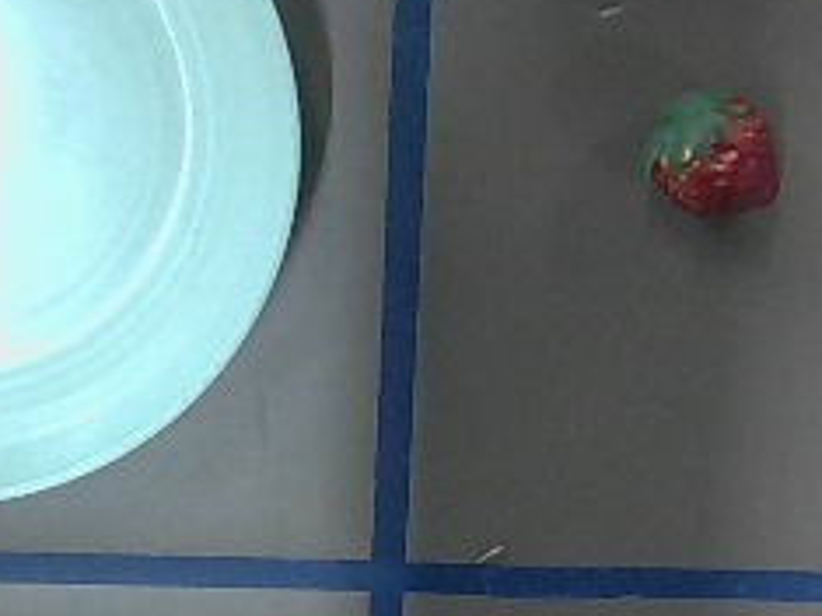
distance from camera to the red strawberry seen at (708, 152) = 41.0 cm
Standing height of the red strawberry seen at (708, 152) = 2.6 cm
